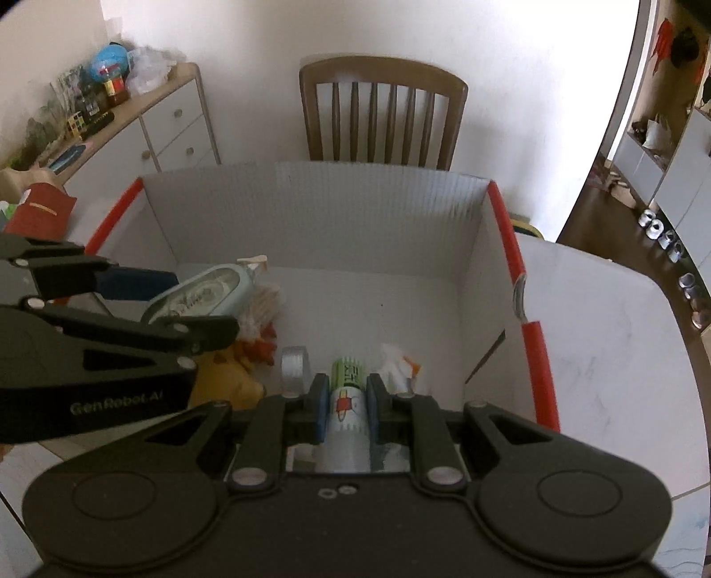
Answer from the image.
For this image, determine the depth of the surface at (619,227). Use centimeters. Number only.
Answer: 153.5
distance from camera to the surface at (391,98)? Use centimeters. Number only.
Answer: 79.3
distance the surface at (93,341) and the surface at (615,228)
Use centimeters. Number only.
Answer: 231.3
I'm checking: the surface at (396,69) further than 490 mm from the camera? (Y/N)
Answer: Y
